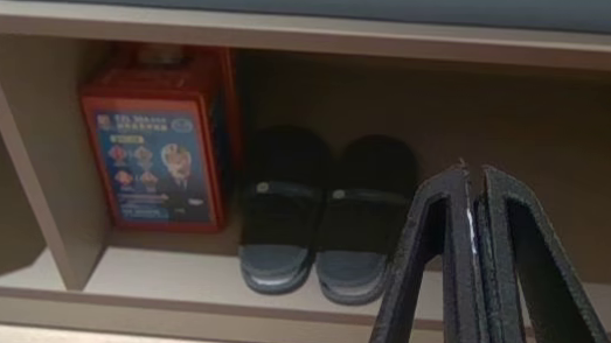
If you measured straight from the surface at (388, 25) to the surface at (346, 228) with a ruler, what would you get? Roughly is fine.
33 cm

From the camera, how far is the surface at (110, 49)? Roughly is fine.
91 cm

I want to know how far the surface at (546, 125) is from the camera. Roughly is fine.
107 cm

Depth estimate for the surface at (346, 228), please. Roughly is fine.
91 cm

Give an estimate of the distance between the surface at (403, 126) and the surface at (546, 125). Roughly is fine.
21 cm

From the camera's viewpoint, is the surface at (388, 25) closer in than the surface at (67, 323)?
yep

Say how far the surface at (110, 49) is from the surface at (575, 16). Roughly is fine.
54 cm

